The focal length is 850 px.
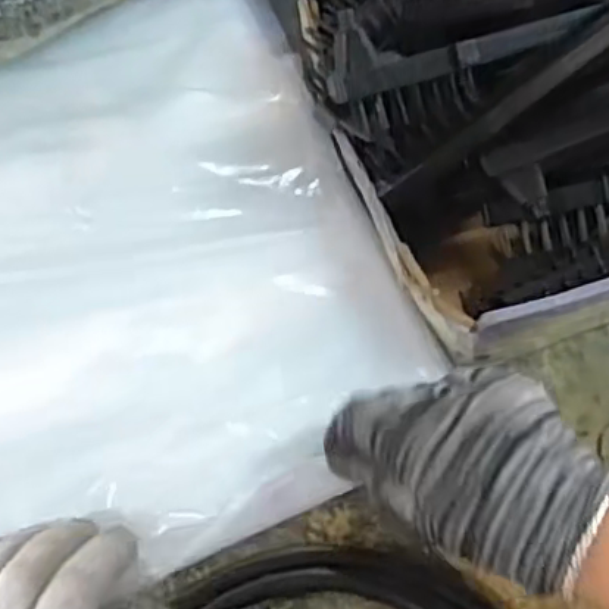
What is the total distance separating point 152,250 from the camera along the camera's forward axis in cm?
47.1

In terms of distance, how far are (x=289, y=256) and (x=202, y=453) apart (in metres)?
0.116

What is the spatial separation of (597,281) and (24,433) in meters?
0.291

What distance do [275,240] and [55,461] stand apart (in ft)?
0.526

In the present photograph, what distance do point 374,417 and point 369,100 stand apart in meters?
0.160

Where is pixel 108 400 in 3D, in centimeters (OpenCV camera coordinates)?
(-9.8, 4.8, 43.6)

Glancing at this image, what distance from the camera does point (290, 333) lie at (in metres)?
0.448

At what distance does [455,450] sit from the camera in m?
0.335

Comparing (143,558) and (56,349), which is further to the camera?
(56,349)

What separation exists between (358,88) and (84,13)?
22.1cm

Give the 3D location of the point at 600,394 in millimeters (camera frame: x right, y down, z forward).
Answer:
(162, 49, 453)

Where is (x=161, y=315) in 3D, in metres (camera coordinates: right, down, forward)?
(-0.075, 0.006, 0.453)

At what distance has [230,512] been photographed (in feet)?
1.360

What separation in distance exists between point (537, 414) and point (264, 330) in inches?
6.15

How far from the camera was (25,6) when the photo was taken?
516 millimetres

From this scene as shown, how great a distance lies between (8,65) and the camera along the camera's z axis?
529mm

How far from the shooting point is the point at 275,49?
0.527 m

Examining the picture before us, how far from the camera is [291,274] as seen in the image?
1.515 feet

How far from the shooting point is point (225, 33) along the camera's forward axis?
538 mm
